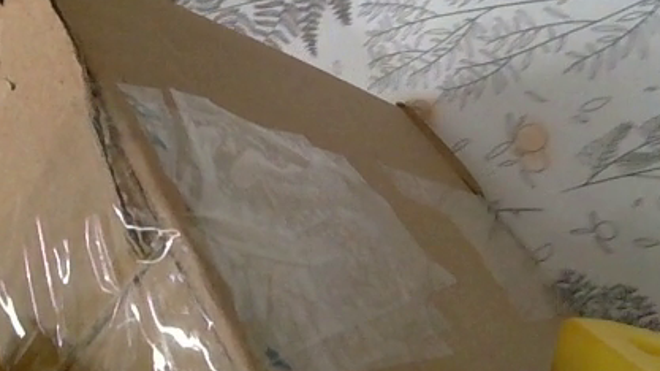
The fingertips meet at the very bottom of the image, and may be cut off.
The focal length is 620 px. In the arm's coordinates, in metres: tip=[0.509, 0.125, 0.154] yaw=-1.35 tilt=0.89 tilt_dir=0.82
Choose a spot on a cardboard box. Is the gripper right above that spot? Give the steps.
Cardboard box: pixel (53, 205)
Spot straight below the gripper: (278, 354)
Error right in the image: about -0.019 m
Error up in the image: about 0.021 m
Image right, in the arm's axes = (cos(yaw), sin(yaw)) = (cos(-1.35), sin(-1.35)) = (0.219, -0.976)
Image up, in the arm's axes = (-sin(yaw), cos(yaw)) = (0.976, 0.219)
Move = error right * image right + error up * image up = -0.019 * (0.219, -0.976) + 0.021 * (0.976, 0.219) = (0.016, 0.023) m
Target = tip + move = (0.509, 0.125) + (0.016, 0.023) = (0.525, 0.148) m
Distance to move = sqrt(0.016^2 + 0.023^2) = 0.028 m
Lined up (within 0.02 m)? 0.028 >= 0.02, so no
